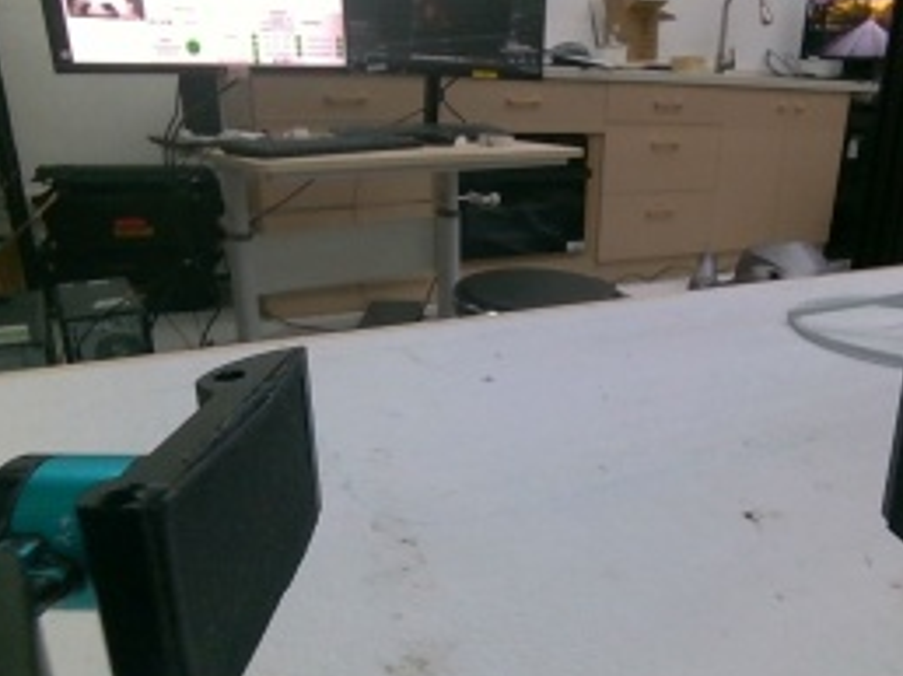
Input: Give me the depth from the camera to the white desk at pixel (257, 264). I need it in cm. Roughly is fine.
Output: I'd say 174cm.
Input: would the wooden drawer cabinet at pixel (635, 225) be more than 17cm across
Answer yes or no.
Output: yes
